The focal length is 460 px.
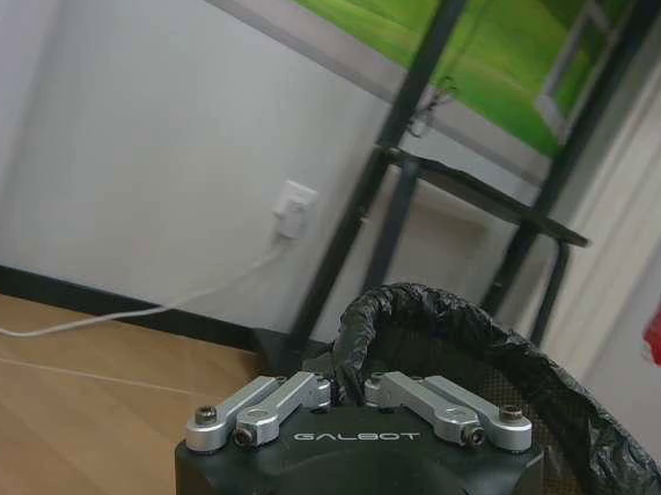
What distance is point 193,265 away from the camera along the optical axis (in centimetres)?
102.3

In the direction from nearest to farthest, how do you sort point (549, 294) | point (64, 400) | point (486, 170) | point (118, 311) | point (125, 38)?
1. point (64, 400)
2. point (125, 38)
3. point (118, 311)
4. point (549, 294)
5. point (486, 170)

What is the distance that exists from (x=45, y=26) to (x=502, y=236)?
1.18 meters

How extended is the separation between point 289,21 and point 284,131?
0.718 feet

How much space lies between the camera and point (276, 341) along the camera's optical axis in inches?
40.71

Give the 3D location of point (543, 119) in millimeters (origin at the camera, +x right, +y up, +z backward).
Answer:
(580, 348, -1265)

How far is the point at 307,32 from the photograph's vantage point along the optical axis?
3.165 ft

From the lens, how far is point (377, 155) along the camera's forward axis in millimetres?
957

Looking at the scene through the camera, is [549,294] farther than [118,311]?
Yes

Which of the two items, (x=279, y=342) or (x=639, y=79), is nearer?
(x=279, y=342)

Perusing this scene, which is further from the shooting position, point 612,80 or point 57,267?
point 612,80

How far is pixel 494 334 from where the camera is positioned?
0.28 m

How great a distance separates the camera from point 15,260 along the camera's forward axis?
884 millimetres

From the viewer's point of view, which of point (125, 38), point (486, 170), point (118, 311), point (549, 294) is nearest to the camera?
point (125, 38)

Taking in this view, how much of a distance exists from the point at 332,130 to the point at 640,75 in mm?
831

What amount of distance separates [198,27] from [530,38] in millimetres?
816

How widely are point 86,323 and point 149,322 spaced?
135mm

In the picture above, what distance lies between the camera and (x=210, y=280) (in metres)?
1.05

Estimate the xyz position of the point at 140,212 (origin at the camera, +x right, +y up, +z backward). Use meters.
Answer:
(-0.398, 0.074, -0.947)

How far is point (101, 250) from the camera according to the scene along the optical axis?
0.94 meters

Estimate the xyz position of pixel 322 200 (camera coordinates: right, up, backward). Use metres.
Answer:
(-0.020, 0.111, -1.092)

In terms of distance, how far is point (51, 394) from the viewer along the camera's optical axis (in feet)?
2.26

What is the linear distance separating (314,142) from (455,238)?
1.635ft
